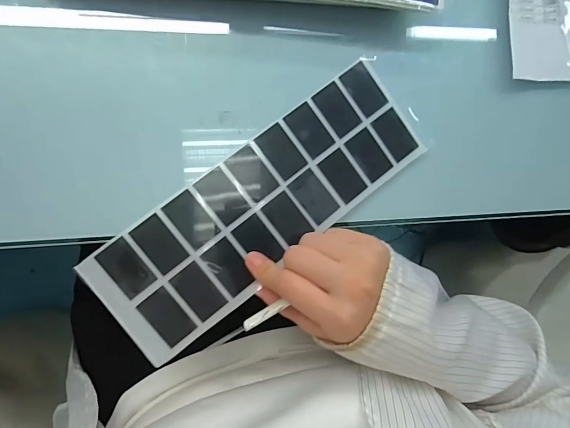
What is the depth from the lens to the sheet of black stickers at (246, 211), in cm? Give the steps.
Edges: (113, 317), (395, 107)
Actual span parallel to the image plane ~ 27.2 cm
Span in pixels = sqrt((395 - 113)**2 + (317 - 107)**2) = 352 px
Focal length ~ 340 px
Depth = focal length * actual span / span in pixels = 340 * 27.2 / 352 = 26.3 cm
